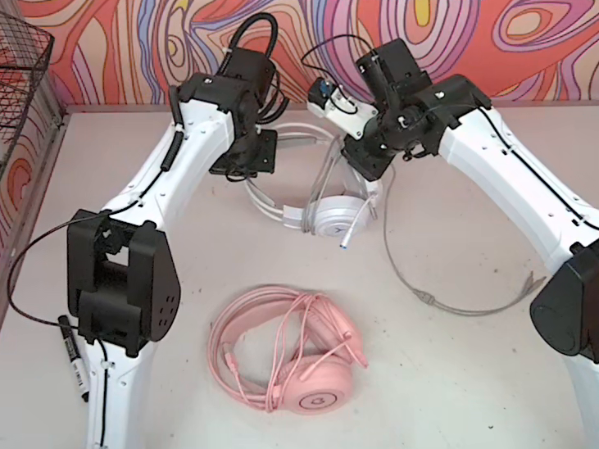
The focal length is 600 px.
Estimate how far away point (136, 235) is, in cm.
54.7
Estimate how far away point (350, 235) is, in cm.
81.3
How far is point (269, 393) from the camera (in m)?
0.802
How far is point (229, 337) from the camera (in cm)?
87.7
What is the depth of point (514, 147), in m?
0.611
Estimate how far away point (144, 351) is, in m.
0.585
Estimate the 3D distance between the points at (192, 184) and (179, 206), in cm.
3.4
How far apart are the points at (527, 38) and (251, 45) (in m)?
0.539
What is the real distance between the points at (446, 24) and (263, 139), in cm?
48.6
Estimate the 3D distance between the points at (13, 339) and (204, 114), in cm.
53.4
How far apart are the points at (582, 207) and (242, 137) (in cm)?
40.7
